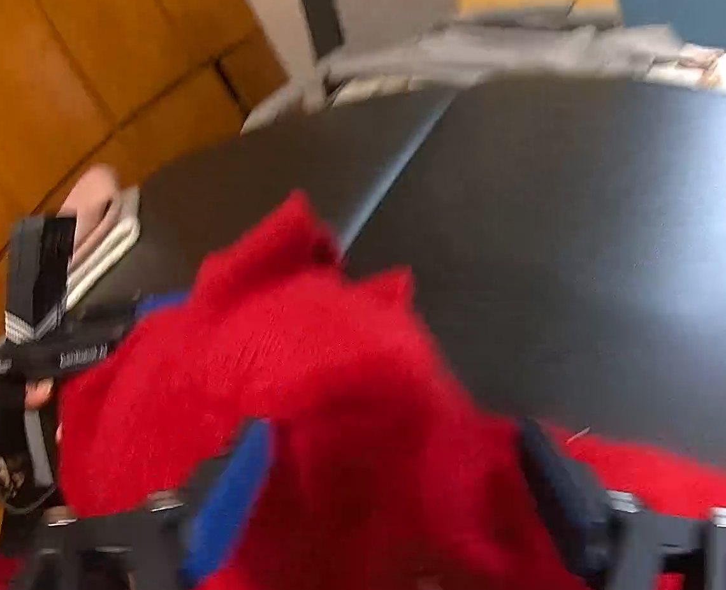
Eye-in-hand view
1. Give me the depth of the surface at [142, 60].
a: 1452 mm b: 973 mm
b
2. What is the distance between the surface at [697, 291] and the surface at [241, 87], measured point to point?
a: 1558 mm b: 471 mm c: 259 mm d: 857 mm
a
3. Give me the range from the camera to the surface at [354, 202].
a: 342 mm b: 1086 mm c: 502 mm d: 738 mm
a
4. Work out whether the surface at [241, 87] or the surface at [167, 116] is the more distant one.
a: the surface at [241, 87] b: the surface at [167, 116]
a
5. How far does the camera sit from the surface at [697, 291]?
a: 155 mm b: 76 mm c: 318 mm
a
